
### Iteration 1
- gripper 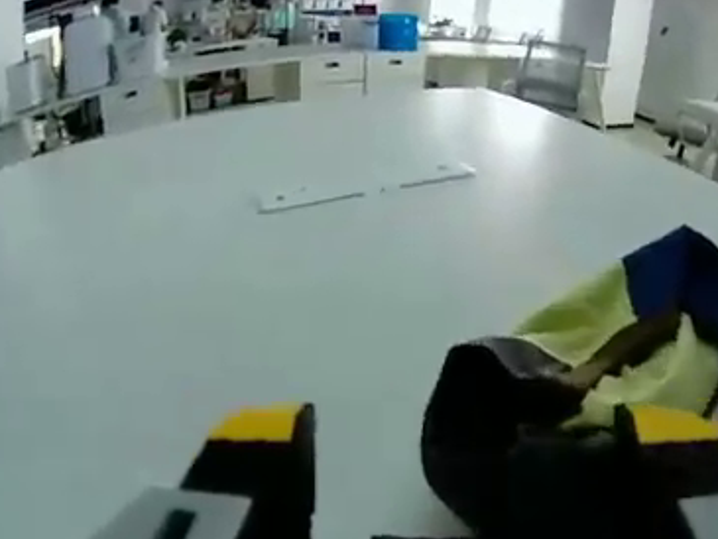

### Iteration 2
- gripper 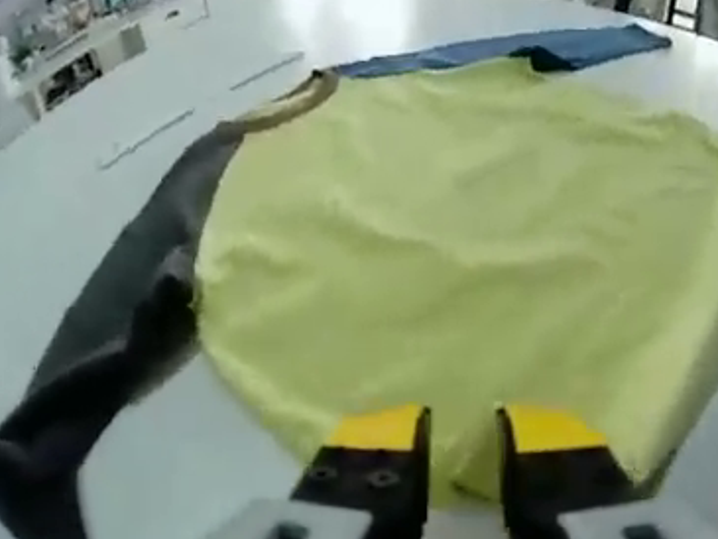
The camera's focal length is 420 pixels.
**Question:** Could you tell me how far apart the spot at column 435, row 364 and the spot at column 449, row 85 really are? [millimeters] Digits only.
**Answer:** 271

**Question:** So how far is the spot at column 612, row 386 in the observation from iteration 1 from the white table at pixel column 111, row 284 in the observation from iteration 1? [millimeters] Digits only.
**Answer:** 435

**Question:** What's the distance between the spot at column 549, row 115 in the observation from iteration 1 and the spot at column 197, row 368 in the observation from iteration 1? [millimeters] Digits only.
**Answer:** 959

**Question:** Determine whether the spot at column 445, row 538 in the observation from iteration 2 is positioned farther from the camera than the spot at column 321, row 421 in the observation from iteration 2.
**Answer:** no

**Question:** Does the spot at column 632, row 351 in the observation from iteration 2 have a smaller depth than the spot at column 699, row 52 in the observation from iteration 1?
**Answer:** yes

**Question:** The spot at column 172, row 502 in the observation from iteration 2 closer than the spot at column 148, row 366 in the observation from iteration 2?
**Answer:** yes

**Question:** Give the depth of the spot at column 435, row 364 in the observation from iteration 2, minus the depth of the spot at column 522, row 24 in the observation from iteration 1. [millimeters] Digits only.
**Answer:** -4526

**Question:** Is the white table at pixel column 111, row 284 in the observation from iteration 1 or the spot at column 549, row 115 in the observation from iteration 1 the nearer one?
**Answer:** white table at pixel column 111, row 284 in the observation from iteration 1

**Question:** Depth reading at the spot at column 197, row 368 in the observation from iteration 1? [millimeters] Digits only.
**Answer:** 283

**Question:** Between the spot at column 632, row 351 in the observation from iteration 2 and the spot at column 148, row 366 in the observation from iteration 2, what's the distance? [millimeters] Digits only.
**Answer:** 242

